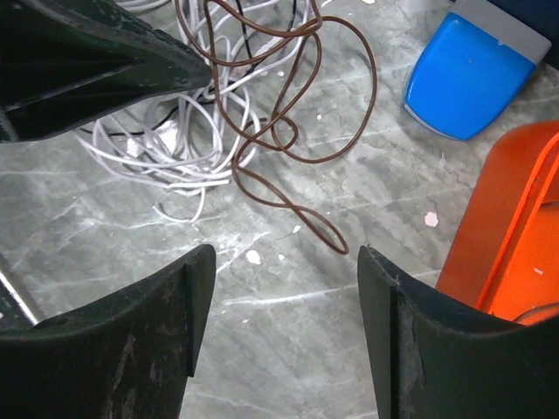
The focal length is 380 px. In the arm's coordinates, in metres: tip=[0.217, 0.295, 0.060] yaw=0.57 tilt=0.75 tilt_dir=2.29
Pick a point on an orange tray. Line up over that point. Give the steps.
Orange tray: at (541, 262)
Going straight down, the gripper lands at: (303, 230)
Error right in the image: about 0.117 m
Error up in the image: about -0.013 m
Image right, in the arm's axes = (cos(yaw), sin(yaw)) = (cos(0.57), sin(0.57)) = (0.842, 0.540)
Image up, in the arm's axes = (-sin(yaw), cos(yaw)) = (-0.540, 0.842)
Move = error right * image right + error up * image up = 0.117 * (0.842, 0.540) + (-0.013) * (-0.540, 0.842) = (0.106, 0.052) m
Goal = tip + move = (0.217, 0.295) + (0.106, 0.052) = (0.323, 0.347) m
Length of the move = sqrt(0.106^2 + 0.052^2) = 0.118 m
Lined up before the move (within 0.02 m)? 0.118 >= 0.02, so no
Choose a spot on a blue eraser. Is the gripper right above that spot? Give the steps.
Blue eraser: at (482, 56)
Going straight down, the gripper lands at: (303, 230)
Error right in the image: about 0.078 m
Error up in the image: about 0.079 m
Image right, in the arm's axes = (cos(yaw), sin(yaw)) = (cos(0.57), sin(0.57)) = (0.842, 0.540)
Image up, in the arm's axes = (-sin(yaw), cos(yaw)) = (-0.540, 0.842)
Move = error right * image right + error up * image up = 0.078 * (0.842, 0.540) + 0.079 * (-0.540, 0.842) = (0.023, 0.109) m
Goal = tip + move = (0.217, 0.295) + (0.023, 0.109) = (0.240, 0.404) m
Length of the move = sqrt(0.023^2 + 0.109^2) = 0.111 m
Lined up (within 0.02 m)? 0.111 >= 0.02, so no
